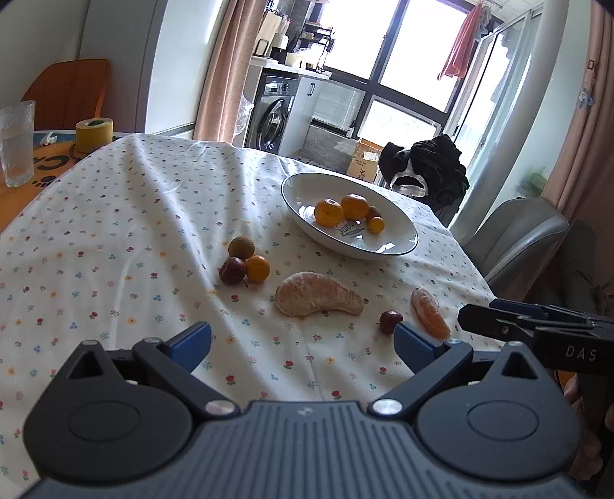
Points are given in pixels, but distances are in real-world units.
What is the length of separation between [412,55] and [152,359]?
302.3cm

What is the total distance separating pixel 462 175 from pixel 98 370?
140.6 cm

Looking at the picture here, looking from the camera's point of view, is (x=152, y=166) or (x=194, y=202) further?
(x=152, y=166)

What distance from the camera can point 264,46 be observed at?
143.6 cm

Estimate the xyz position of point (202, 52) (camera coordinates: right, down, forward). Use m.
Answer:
(-0.416, -0.844, 0.905)

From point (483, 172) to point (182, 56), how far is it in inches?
56.33

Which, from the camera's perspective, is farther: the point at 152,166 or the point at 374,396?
the point at 152,166

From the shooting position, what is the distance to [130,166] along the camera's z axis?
38.1 cm

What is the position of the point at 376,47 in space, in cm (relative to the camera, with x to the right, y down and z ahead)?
(72.6, -207.9, 221.5)

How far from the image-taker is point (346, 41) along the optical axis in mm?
2277

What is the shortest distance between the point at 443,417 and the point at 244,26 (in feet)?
4.694

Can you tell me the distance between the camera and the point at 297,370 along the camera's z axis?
22.0 cm

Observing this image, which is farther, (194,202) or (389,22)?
(389,22)

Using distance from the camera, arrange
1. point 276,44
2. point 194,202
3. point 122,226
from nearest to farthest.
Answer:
1. point 122,226
2. point 194,202
3. point 276,44

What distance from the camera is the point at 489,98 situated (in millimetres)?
1589

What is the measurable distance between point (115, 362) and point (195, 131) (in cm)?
131.3

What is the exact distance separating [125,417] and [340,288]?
252 mm

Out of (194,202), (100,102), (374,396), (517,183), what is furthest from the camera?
(517,183)

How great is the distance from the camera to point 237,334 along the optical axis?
0.219m

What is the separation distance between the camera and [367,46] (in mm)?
2249

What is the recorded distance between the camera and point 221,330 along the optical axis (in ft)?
0.721

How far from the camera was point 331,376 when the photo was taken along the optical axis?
22.2 centimetres

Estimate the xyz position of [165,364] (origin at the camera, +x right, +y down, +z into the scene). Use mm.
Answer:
(-42, 33, 75)
